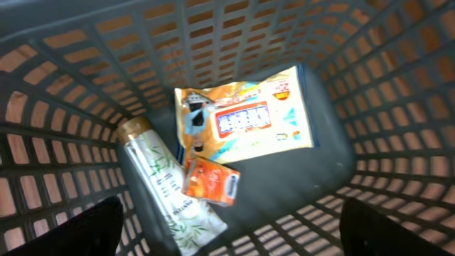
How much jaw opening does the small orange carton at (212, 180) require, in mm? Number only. 53
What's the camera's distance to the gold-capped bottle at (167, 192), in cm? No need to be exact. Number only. 32
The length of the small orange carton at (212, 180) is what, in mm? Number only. 77
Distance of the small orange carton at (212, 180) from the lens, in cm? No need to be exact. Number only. 33
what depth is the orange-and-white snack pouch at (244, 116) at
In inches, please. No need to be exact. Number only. 14
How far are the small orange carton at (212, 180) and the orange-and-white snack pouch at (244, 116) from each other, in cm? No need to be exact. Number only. 11
